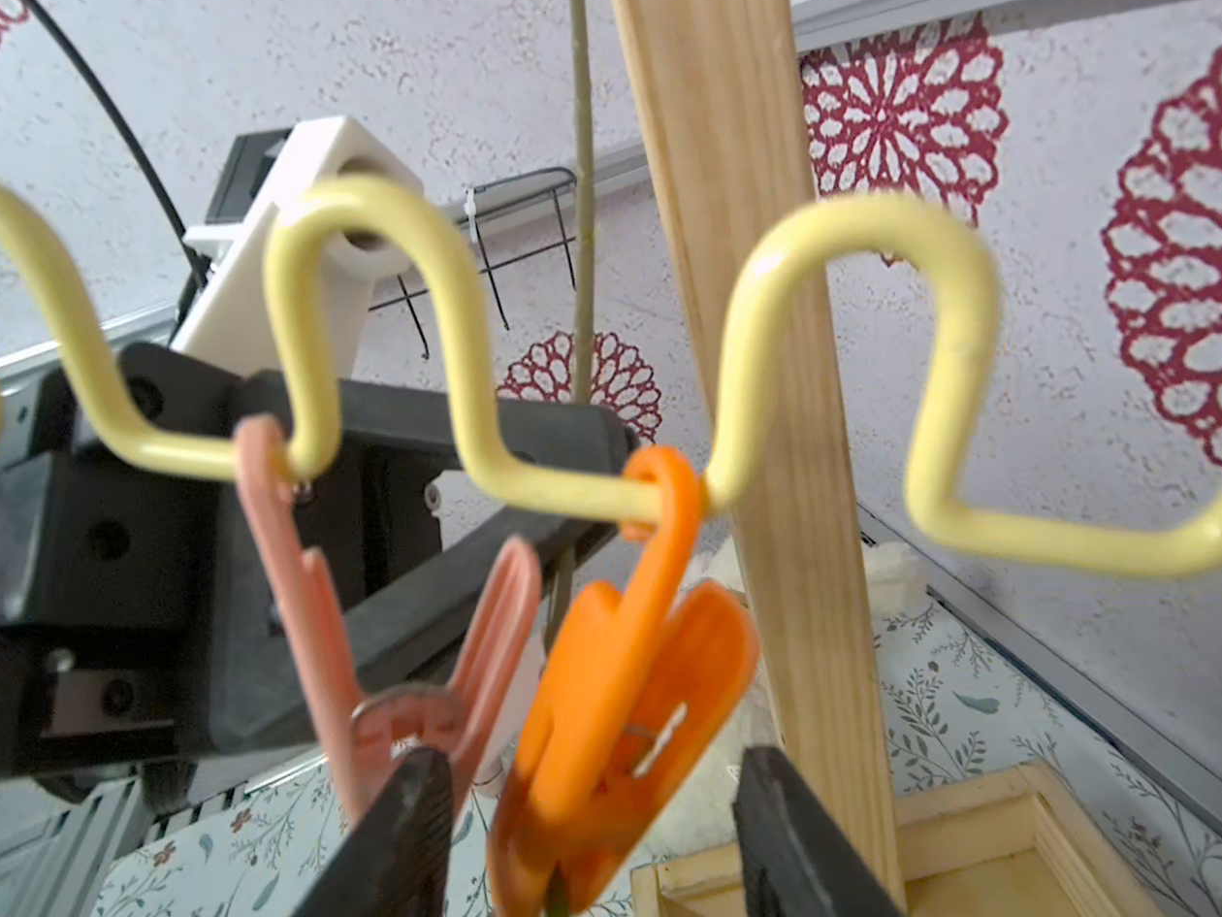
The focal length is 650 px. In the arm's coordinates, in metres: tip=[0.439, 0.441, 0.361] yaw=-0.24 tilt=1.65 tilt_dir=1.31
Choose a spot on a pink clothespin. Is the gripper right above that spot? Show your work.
Pink clothespin: at (441, 716)
Spot straight below the gripper: (597, 787)
Gap right in the picture ≈ -0.021 m
Gap up in the picture ≈ 0.007 m
Picture right, in the arm's axes = (cos(yaw), sin(yaw)) = (cos(-0.24), sin(-0.24)) = (0.971, -0.238)
Picture up, in the arm's axes = (-sin(yaw), cos(yaw)) = (0.238, 0.971)
Move = gap right × picture right + gap up × picture up = -0.021 × (0.971, -0.238) + 0.007 × (0.238, 0.971) = (-0.019, 0.012) m
Target = tip + move = (0.439, 0.441) + (-0.019, 0.012) = (0.420, 0.453) m
Length of the move = √((-0.019)² + 0.012²) = 0.022 m
Lined up (within 0.02 m)? 0.022 ≥ 0.02, so no
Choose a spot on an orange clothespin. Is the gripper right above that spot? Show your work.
Orange clothespin: at (610, 704)
Spot straight below the gripper: (597, 787)
Gap right in the picture ≈ 0.008 m
Gap up in the picture ≈ -0.007 m, ignoring height (the point only appears above the landing spot because of the viewpoint)
Picture right, in the arm's axes = (cos(yaw), sin(yaw)) = (cos(-0.24), sin(-0.24)) = (0.971, -0.238)
Picture up, in the arm's axes = (-sin(yaw), cos(yaw)) = (0.238, 0.971)
Move = gap right × picture right + gap up × picture up = 0.008 × (0.971, -0.238) + (-0.007) × (0.238, 0.971) = (0.006, -0.009) m
Target = tip + move = (0.439, 0.441) + (0.006, -0.009) = (0.445, 0.432) m
Length of the move = √(0.006² + (-0.009)²) = 0.011 m
Lined up (within 0.02 m)? 0.011 < 0.02, so yes
